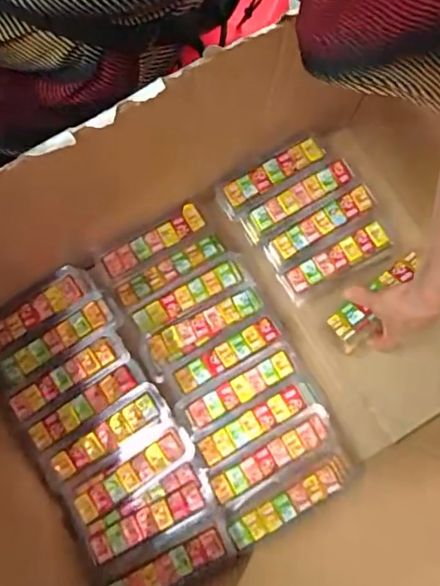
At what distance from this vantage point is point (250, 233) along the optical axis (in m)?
0.593

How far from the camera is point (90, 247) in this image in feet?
1.777

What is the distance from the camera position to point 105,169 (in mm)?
462

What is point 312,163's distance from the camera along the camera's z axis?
57.6cm

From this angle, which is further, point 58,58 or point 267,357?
point 267,357

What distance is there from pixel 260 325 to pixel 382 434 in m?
0.193

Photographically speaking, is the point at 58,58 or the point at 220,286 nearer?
the point at 58,58

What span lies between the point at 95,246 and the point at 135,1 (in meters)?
0.328

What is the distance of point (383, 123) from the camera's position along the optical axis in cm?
56.8

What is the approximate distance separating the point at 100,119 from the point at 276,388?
355 millimetres

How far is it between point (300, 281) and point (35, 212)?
0.283 meters

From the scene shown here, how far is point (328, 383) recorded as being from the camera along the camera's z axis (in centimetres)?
61.0

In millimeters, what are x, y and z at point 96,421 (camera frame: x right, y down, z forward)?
(-131, 133, 546)

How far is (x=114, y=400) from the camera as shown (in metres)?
0.548

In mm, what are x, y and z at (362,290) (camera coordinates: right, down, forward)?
(144, -4, 534)

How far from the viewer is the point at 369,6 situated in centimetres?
22.1

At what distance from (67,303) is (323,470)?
0.317 metres

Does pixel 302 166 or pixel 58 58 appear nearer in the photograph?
pixel 58 58

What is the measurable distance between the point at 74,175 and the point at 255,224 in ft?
0.711

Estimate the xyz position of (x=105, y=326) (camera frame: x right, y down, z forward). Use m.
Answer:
(-0.125, 0.035, 0.559)

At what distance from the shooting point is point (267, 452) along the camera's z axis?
54.9 cm
